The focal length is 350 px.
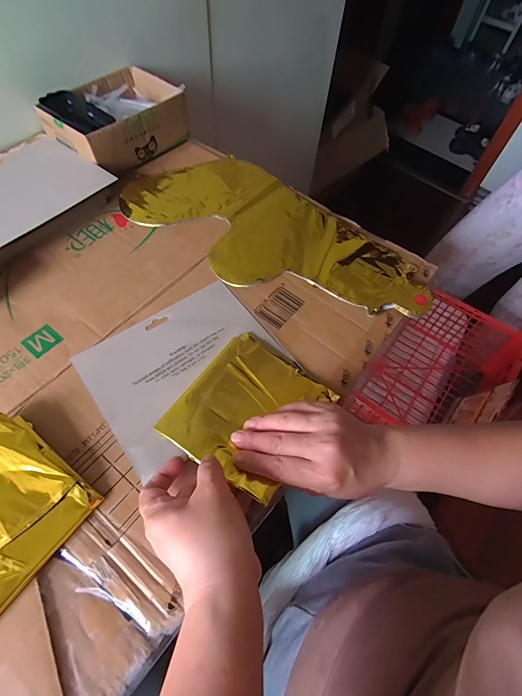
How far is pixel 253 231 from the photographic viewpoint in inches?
19.00

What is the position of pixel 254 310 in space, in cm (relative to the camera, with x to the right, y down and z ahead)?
(-0.8, -4.6, 43.1)

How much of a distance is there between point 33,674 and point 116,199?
0.534 metres

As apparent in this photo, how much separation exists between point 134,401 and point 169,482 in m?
0.095

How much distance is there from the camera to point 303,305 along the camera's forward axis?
44.0cm

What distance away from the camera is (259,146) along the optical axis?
1258mm

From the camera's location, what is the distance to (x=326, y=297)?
1.475 feet

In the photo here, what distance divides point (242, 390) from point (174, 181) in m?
0.366

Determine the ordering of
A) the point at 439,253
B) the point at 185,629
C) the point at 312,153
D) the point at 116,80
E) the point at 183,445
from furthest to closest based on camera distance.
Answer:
1. the point at 312,153
2. the point at 439,253
3. the point at 116,80
4. the point at 183,445
5. the point at 185,629

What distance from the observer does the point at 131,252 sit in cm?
46.9

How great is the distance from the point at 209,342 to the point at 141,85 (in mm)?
504

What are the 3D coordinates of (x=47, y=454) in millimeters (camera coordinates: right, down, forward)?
(-192, 96, 316)

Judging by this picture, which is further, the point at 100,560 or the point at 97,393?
the point at 97,393

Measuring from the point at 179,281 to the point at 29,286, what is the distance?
184 mm

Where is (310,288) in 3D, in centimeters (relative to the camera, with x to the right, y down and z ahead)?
(6.4, -7.7, 45.4)

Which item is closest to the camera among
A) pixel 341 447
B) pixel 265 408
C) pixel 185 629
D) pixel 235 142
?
pixel 185 629

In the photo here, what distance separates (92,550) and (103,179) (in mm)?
462

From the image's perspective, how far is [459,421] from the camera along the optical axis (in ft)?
2.355

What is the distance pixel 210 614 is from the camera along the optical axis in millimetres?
201

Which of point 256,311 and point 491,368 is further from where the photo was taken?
point 491,368

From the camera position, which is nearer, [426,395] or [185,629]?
[185,629]

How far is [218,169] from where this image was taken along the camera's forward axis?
0.569m

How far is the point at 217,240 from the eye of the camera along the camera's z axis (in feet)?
1.575
